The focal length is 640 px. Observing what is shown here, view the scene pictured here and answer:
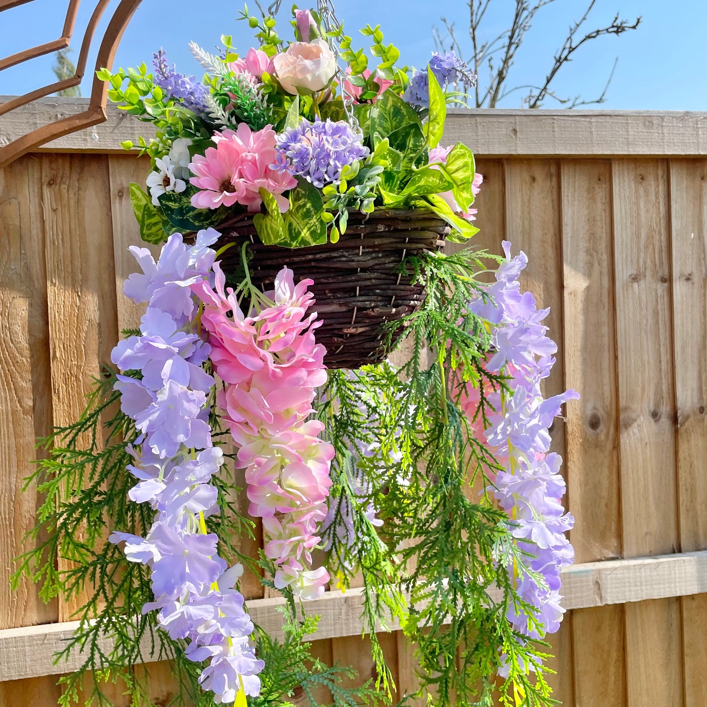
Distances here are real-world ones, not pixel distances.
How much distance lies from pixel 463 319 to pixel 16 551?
34.7 inches

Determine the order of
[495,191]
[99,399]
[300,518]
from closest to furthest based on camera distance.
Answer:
[300,518] → [99,399] → [495,191]

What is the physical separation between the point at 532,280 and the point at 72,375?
0.92 meters

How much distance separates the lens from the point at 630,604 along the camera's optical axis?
55.3 inches

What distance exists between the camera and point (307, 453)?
64 centimetres

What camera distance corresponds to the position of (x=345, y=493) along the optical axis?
91 cm

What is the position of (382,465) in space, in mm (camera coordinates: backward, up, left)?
(-1036, -182, -47)

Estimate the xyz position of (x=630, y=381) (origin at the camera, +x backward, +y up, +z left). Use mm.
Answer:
(-1386, -62, -603)

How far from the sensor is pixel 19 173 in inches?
44.3

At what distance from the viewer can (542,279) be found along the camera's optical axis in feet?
4.42

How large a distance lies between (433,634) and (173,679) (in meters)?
0.66

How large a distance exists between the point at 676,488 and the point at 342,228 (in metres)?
1.18

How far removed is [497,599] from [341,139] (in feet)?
3.44

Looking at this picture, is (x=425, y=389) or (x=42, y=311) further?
(x=42, y=311)

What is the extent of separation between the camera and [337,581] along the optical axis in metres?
1.19

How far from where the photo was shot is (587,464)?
1367mm

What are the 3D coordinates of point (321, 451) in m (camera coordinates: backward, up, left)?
(-0.65, -0.10, 0.03)

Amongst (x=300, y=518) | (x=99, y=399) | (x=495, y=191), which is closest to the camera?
(x=300, y=518)

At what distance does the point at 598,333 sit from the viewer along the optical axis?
4.51 ft

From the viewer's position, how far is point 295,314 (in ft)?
1.97

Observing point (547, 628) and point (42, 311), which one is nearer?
point (547, 628)

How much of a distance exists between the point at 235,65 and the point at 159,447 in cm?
42

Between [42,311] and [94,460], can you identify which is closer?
[94,460]
